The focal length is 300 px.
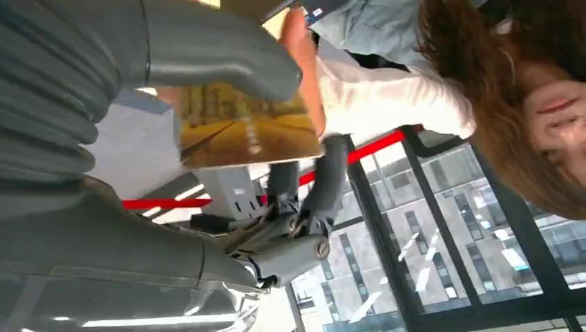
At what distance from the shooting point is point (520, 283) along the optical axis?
1960mm

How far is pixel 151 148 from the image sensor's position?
235.7 cm

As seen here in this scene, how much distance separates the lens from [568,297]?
5.881 ft

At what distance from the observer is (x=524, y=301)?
1922mm

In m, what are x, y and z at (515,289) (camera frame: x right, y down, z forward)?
(1.481, 0.807, 1.970)

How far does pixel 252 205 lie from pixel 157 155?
148.2 centimetres

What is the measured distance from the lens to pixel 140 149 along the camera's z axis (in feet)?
7.542

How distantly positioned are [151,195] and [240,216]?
2.186 meters

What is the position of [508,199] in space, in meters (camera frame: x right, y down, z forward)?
(1.454, 0.212, 2.006)

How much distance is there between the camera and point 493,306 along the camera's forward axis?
2024 millimetres

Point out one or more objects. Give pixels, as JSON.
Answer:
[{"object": "card", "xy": [245, 127]}]

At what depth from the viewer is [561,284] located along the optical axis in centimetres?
182.2

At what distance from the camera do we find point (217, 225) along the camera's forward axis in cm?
117.6
